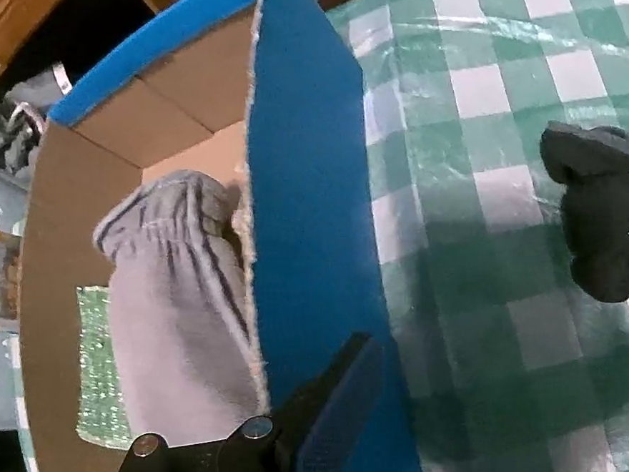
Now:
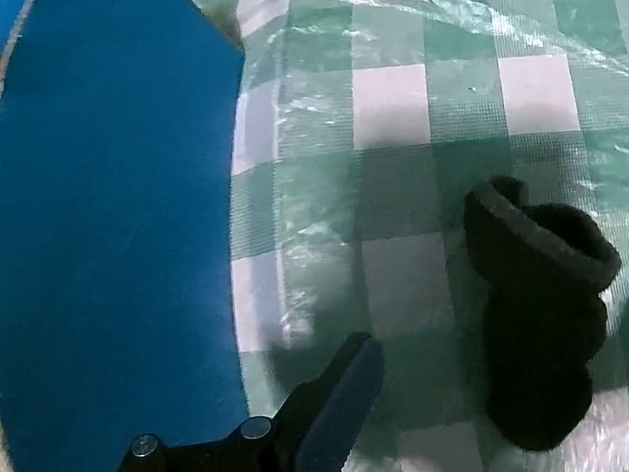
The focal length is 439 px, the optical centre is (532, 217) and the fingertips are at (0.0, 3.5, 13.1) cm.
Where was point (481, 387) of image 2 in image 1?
[565, 262]
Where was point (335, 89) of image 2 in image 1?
[440, 83]
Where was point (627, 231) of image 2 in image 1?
out of view
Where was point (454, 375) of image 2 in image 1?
[545, 255]
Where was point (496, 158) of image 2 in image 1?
[556, 116]
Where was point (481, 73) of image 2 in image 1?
[536, 66]
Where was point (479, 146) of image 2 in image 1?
[543, 110]
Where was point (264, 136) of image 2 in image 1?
[392, 115]
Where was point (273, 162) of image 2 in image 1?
[402, 130]
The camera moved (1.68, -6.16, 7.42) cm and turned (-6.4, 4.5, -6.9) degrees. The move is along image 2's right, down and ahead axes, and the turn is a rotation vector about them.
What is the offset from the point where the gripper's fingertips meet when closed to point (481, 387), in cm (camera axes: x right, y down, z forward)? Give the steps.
Same point in image 1: (565, 262)
Lens distortion: small
Corrected for the turn = (565, 262) rotated by (6.4, -4.5, 6.9) degrees = (528, 214)
Disparity in y = 214 - 387 = -173 px
Pixels from centre = 214 - 217 = -3 px
Depth = (focal length × move down - pixels from centre × move ahead) / disparity = (439 × (-6.16) - (-3) × 7.42) / (-173) = (-2704.24 - (-22.26)) / (-173) = -2681.98 / (-173) = 15.5 cm
Right of the camera ≈ -1.9 cm
Down from the camera ≈ 6.4 cm
From the fingertips = (right, down, depth) - fingertips = (-1.9, 6.4, 15.5) - (0.0, 3.5, 13.1) = (-1.9, 2.9, 2.4) cm
Would closing now pinch that exact spot? no
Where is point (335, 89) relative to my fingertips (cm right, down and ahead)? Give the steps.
Same point in image 1: (440, 83)
Lens distortion: too large to triangulate
Depth ≈ 15.7 cm
Right of the camera ≈ -7.8 cm
Down from the camera ≈ -5.1 cm
From the fingertips = (right, down, depth) - fingertips = (-7.8, -5.1, 15.7) - (0.0, 3.5, 13.1) = (-7.8, -8.6, 2.6) cm
Would closing now pinch that exact spot? no
